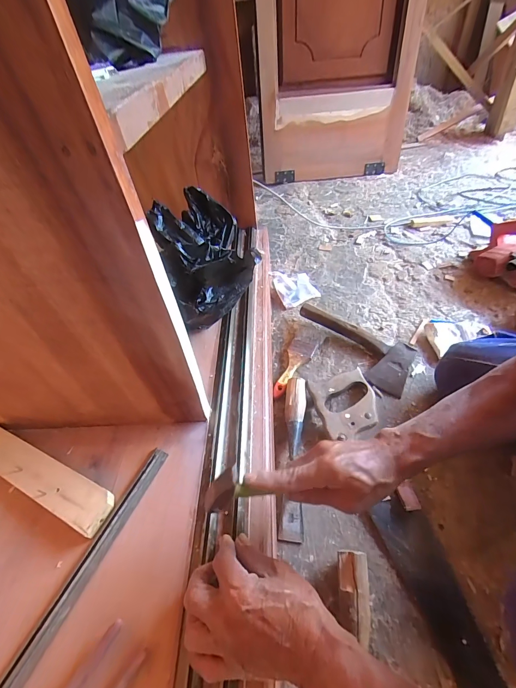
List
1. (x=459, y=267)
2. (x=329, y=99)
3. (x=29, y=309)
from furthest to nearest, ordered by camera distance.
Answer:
(x=329, y=99) → (x=459, y=267) → (x=29, y=309)

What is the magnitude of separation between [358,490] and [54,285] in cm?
35.7

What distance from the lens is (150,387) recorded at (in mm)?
419

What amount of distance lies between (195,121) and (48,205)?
59.1 centimetres

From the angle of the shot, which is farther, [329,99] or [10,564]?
[329,99]

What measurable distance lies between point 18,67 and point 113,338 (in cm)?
22.9

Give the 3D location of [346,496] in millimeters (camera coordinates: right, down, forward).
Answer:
(90, 155, 323)

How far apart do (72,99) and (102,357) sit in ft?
0.838

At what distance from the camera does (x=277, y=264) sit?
0.970 meters

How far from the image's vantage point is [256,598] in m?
0.281

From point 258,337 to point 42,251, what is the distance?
0.384 m

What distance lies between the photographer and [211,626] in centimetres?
28.3

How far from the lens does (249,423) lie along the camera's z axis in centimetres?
47.5

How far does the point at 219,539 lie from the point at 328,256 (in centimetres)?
83.8

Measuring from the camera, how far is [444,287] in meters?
0.859

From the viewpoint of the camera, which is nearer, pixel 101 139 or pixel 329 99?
pixel 101 139

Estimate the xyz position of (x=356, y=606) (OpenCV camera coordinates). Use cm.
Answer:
(12.0, 32.0, 38.8)

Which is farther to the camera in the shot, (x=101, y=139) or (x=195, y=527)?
(x=195, y=527)

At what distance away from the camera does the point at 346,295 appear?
2.780ft

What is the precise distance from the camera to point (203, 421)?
0.474 m

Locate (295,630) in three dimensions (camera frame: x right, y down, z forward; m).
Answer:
(0.032, 0.244, 0.270)

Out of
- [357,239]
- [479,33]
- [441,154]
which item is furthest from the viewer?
[479,33]

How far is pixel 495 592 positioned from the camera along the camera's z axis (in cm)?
41.1
